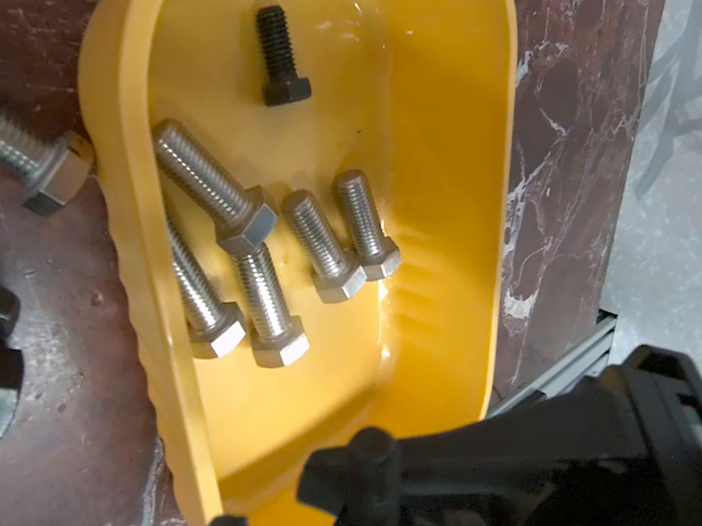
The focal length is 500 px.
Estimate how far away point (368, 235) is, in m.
0.24
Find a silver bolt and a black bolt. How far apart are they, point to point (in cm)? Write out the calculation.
Silver bolt: pixel (380, 254), depth ≈ 24.7 cm
Black bolt: pixel (285, 86), depth ≈ 18.7 cm
Difference across the image ≈ 7.0 cm
Depth difference = 24.7 - 18.7 = 6.0 cm
Straight-line distance = √(difference across the image² + depth difference²) = √(7.0² + 6.0²) = 9.2 cm
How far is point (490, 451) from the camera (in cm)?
11.4
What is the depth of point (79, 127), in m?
0.16
